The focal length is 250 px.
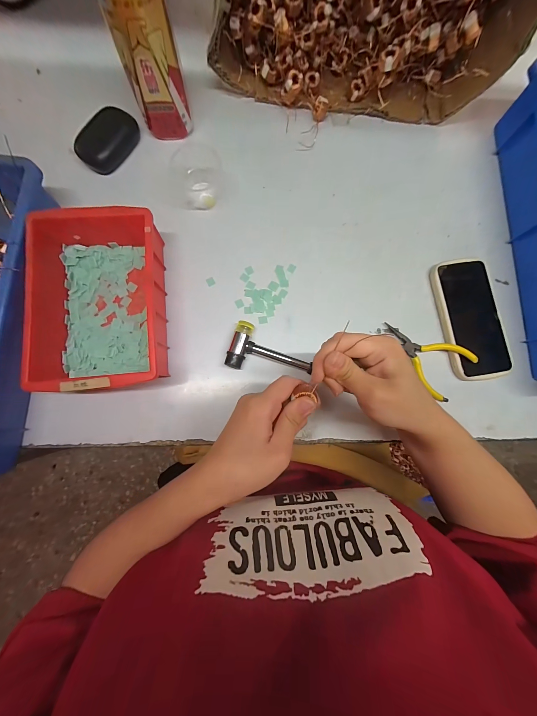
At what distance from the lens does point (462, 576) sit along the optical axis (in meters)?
0.172

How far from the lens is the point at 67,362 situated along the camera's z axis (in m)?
0.299

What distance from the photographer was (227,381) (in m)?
0.327

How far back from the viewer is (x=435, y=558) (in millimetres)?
181

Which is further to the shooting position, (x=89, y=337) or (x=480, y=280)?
(x=480, y=280)

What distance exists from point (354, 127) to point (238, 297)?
0.321 metres

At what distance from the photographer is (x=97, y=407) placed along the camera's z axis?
312mm

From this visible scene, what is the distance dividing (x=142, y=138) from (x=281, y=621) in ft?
1.801

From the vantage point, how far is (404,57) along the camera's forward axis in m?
0.331

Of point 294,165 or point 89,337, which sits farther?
point 294,165

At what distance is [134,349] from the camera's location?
313mm

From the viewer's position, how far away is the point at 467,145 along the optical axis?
15.03 inches

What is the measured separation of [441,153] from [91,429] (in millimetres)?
627

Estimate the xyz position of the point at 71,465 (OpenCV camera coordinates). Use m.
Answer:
(-0.714, 0.390, 0.904)

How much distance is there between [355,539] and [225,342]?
9.70 inches

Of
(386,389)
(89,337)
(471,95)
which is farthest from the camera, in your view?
(471,95)

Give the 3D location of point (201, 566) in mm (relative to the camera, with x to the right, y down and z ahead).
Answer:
(-48, 148, 177)

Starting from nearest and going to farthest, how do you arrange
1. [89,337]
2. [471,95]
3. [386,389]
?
[386,389], [89,337], [471,95]

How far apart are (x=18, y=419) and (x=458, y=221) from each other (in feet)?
2.107

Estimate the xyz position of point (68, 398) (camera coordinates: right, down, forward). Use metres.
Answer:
(-0.251, 0.051, 0.313)

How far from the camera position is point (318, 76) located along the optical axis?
0.360 m

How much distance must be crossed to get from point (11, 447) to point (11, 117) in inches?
17.82

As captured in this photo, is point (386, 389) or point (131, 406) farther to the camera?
point (131, 406)
